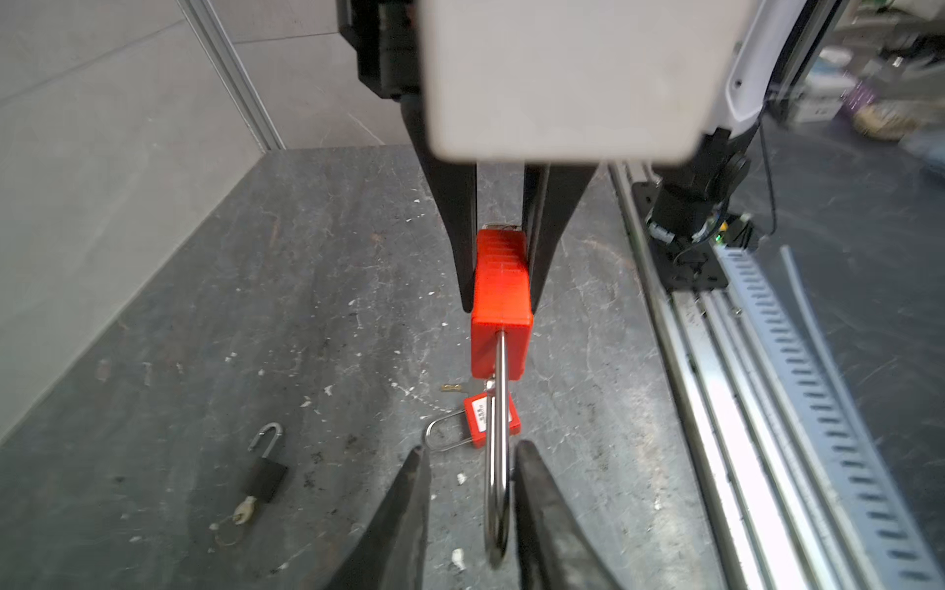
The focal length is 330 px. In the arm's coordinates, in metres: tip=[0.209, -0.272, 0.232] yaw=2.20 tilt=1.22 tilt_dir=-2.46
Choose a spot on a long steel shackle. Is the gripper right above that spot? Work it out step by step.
Long steel shackle: pixel (498, 460)
Going straight down, the gripper lands at: (511, 558)
Offset right in the picture ≈ 0.009 m (measured in the arm's xy plane; from this camera angle, the point appears left of the landing spot)
Offset up in the picture ≈ 0.001 m
Picture right, in the arm's axes = (cos(yaw), sin(yaw)) = (cos(2.20), sin(2.20)) = (-0.589, 0.808)
Picture up, in the arm's axes = (-sin(yaw), cos(yaw)) = (-0.808, -0.589)
Move = offset right × picture right + offset up × picture up = 0.009 × (-0.589, 0.808) + 0.001 × (-0.808, -0.589) = (-0.006, 0.007) m
Goal = tip + move = (0.209, -0.272) + (-0.006, 0.007) = (0.203, -0.265) m
Distance to move = √((-0.006)² + 0.007²) = 0.009 m
Lined up (within 0.02 m)? 0.009 < 0.02, so yes
